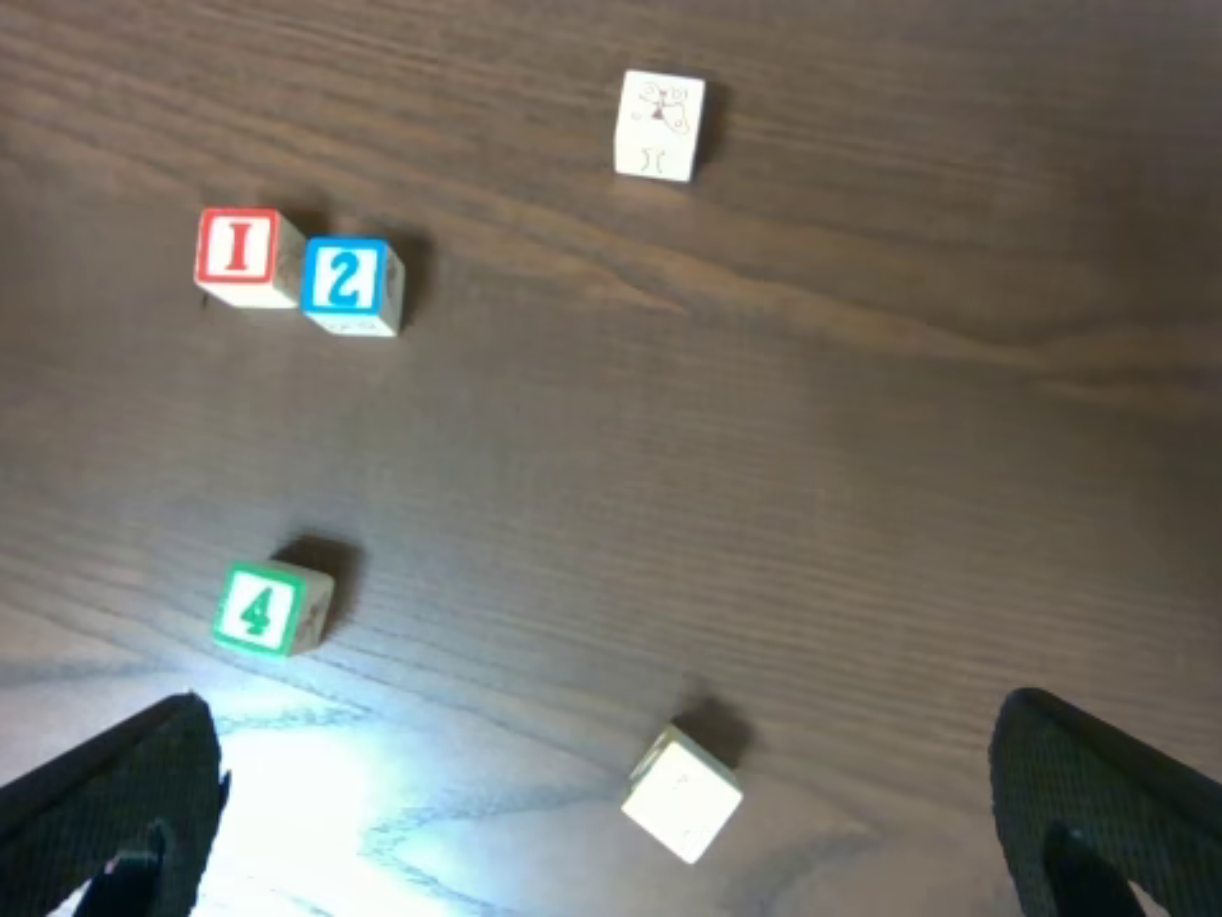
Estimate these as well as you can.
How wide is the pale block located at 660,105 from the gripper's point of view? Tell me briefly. Probably around 1.2 inches.
